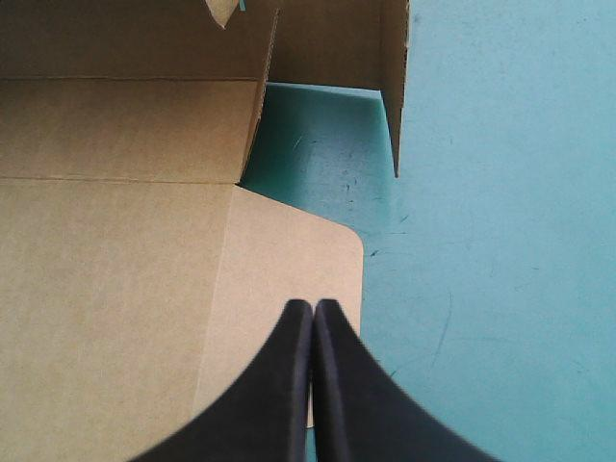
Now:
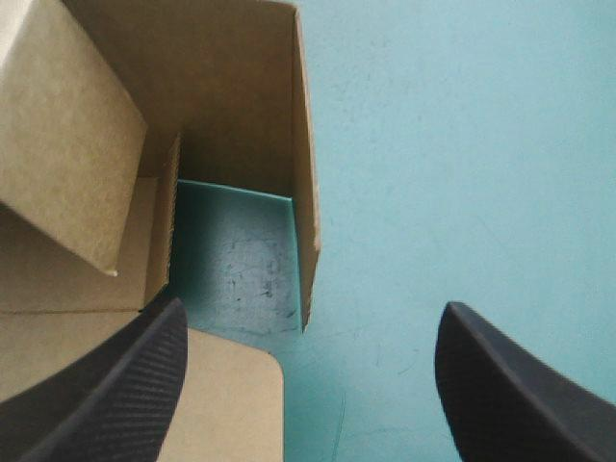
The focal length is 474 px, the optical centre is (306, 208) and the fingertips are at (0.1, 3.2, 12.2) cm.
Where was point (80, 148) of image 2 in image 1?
out of view
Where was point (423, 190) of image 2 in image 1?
[555, 118]
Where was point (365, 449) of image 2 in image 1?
[473, 353]
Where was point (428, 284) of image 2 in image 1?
[555, 207]
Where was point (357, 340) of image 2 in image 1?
[470, 251]
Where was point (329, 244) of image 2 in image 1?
[446, 161]
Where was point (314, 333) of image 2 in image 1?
[421, 239]
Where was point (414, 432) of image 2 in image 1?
[529, 345]
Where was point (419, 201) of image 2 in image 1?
[549, 128]
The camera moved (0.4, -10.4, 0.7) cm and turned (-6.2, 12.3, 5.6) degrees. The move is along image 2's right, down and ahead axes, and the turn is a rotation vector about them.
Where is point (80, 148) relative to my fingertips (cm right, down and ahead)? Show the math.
Match in image 1: out of view, so can't triangulate
Depth by eye ~ 20.7 cm
Right of the camera = (x - centre x) * depth / focal length = (80 - 306) * 20.7 / 474 = -9.9 cm
Down from the camera = (y - centre y) * depth / focal length = (148 - 208) * 20.7 / 474 = -2.6 cm
Offset = (right, down, depth) - fingertips = (-9.9, -2.6, 20.7) - (0.1, 3.2, 12.2) = (-10.0, -5.8, 8.5) cm
Between the fingers? no
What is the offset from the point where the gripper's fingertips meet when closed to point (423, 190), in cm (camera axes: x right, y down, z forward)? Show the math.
Match in image 1: (555, 118)
Lens distortion: small
Without the rotation = (555, 118) rotated by (6.2, -12.3, -5.6) degrees = (430, 55)
Disparity in y = 55 - 190 = -135 px
Pixels from centre = 55 - 208 = -153 px
Depth = (focal length * move down - pixels from centre * move ahead) / disparity = (474 * (-10.4) - (-153) * 0.7) / (-135) = (-4929.6 - (-107.1)) / (-135) = -4822.5 / (-135) = 35.7 cm
Right of the camera = (x - centre x) * depth / focal length = (423 - 306) * 35.7 / 474 = 8.8 cm
Down from the camera = (y - centre y) * depth / focal length = (190 - 208) * 35.7 / 474 = -1.4 cm
Offset = (right, down, depth) - fingertips = (8.8, -1.4, 35.7) - (0.1, 3.2, 12.2) = (8.7, -4.6, 23.5) cm
Between the fingers? no
